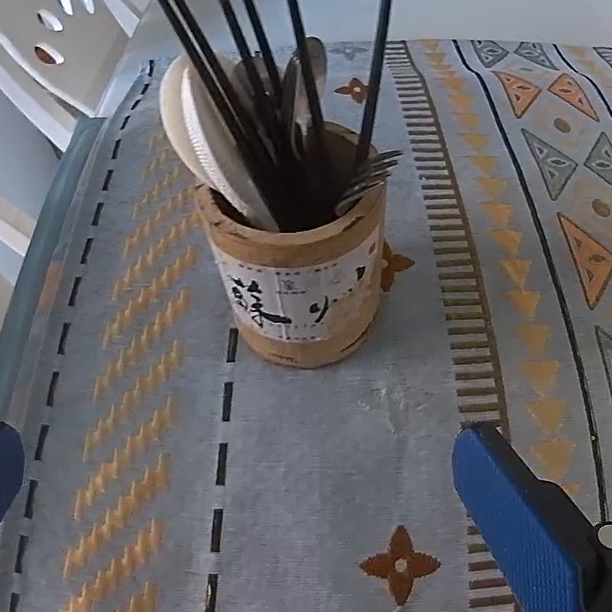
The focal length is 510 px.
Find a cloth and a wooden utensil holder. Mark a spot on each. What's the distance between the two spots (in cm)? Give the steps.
Cloth: pixel (250, 592), depth ≈ 24.1 cm
Wooden utensil holder: pixel (306, 293), depth ≈ 24.8 cm
Gap across the image ≈ 16.5 cm
Depth gap = 24.8 − 24.1 = 0.7 cm
Straight-line distance = √(gap across the image² + depth gap²) = √(16.5² + 0.7²) = 16.5 cm
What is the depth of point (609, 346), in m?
0.271
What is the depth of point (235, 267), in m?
0.248
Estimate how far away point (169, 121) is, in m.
0.218
